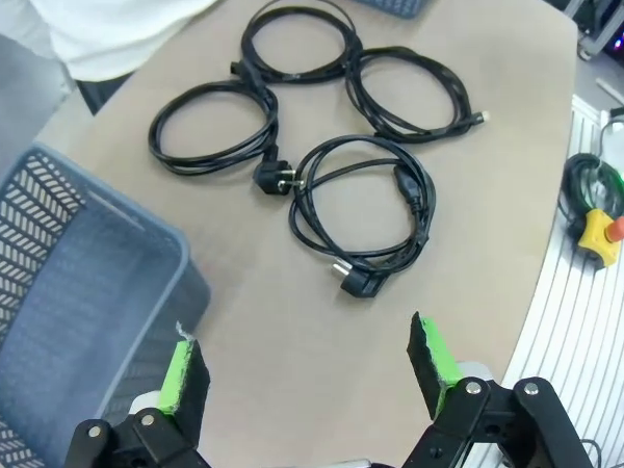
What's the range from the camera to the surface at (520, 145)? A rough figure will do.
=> It's 0.45 metres away.
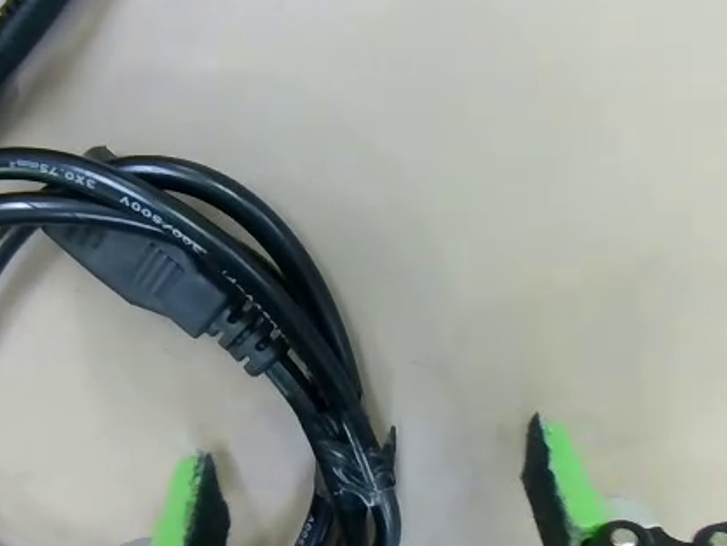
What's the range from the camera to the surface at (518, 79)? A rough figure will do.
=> It's 0.13 metres away.
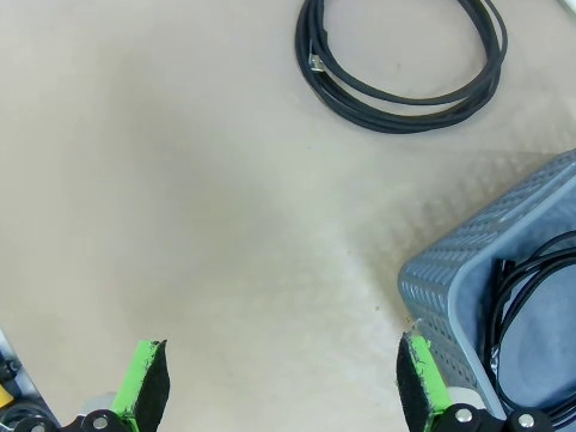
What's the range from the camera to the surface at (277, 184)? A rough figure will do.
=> It's 0.31 metres away.
